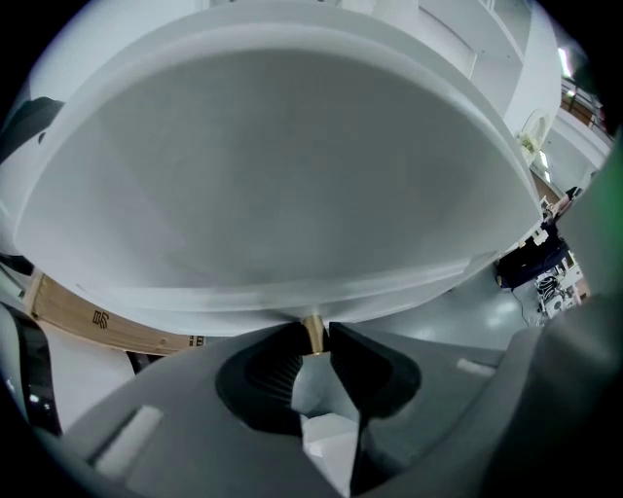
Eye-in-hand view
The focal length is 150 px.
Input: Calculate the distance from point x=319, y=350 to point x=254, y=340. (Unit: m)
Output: 0.047
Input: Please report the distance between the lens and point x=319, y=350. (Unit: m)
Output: 0.088
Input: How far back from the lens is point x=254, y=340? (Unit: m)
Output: 0.063
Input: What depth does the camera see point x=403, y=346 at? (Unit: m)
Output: 0.054
